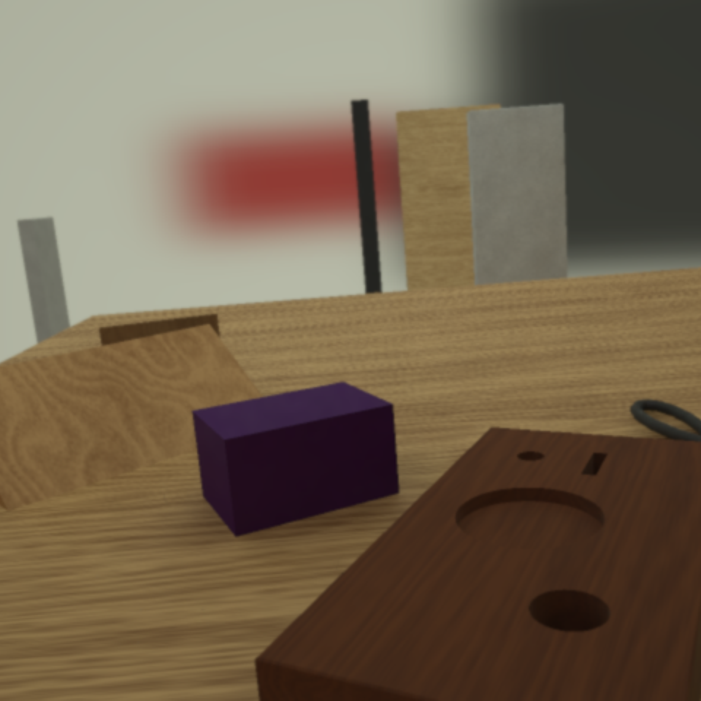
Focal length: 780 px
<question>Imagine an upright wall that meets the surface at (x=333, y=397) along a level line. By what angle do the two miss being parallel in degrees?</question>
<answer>90</answer>
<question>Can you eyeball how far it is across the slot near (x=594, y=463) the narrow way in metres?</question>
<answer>0.005</answer>
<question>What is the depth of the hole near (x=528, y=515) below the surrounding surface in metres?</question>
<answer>0.005</answer>
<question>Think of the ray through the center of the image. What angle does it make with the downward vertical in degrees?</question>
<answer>78</answer>
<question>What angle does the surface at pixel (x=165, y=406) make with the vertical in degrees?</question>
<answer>50</answer>
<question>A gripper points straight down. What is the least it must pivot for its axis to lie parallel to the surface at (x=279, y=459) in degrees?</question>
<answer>0</answer>
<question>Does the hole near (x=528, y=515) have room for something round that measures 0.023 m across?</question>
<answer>Yes</answer>
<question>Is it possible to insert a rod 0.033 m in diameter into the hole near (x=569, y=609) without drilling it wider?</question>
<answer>No</answer>
